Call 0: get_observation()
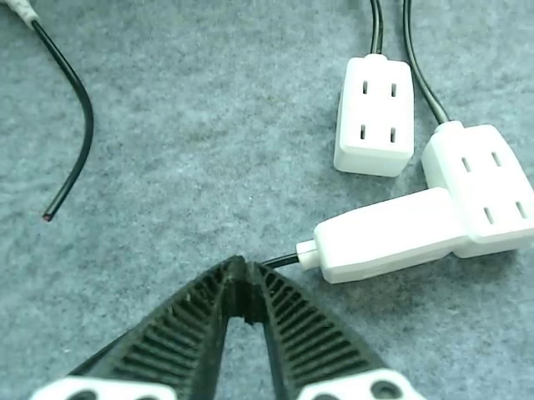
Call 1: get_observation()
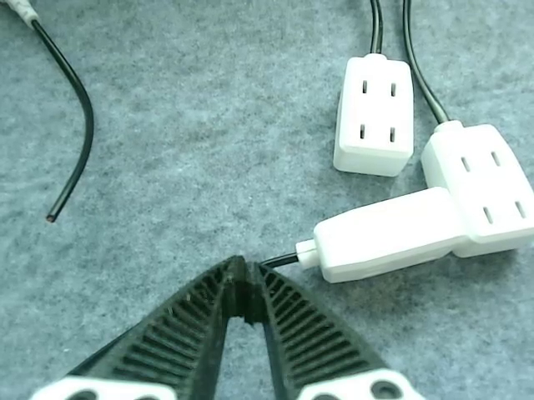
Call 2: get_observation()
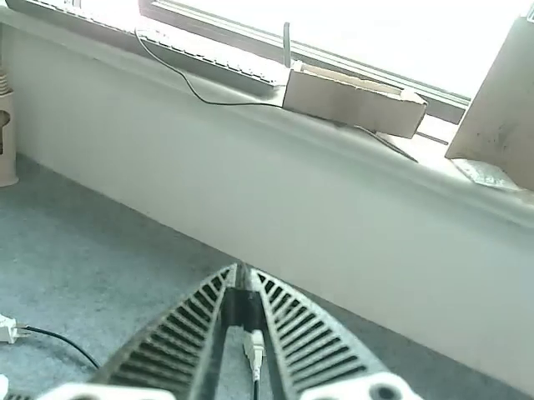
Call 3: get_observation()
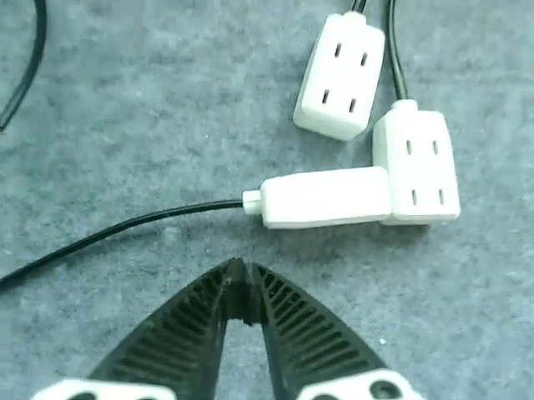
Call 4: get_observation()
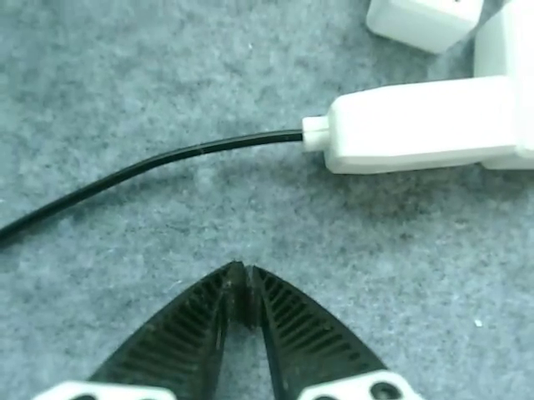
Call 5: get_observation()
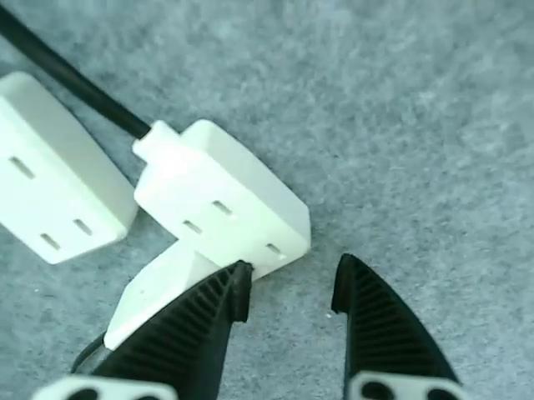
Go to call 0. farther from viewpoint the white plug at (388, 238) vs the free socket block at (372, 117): free socket block
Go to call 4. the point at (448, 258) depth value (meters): 0.13
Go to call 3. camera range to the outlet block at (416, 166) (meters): 0.15
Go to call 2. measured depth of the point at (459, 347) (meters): 0.55
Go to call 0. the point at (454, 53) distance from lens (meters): 0.19
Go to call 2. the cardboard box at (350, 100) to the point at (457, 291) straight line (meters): 0.30
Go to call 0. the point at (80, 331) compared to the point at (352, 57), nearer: point at (80, 331)
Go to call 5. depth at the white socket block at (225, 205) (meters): 0.14
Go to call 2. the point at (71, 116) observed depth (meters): 0.65
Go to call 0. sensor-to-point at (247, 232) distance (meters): 0.16
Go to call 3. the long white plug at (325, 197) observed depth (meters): 0.14
